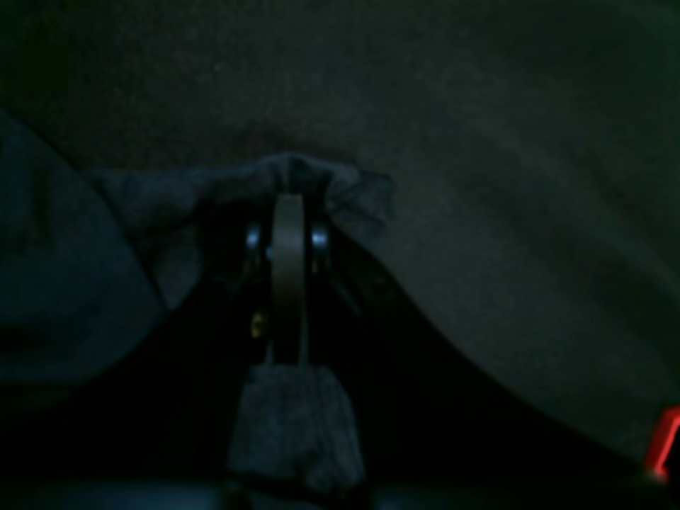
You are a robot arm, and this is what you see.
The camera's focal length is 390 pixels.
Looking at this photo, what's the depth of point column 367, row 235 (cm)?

~14.5 cm

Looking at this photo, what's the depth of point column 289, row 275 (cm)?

~9.2 cm

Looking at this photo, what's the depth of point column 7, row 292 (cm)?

~10.9 cm

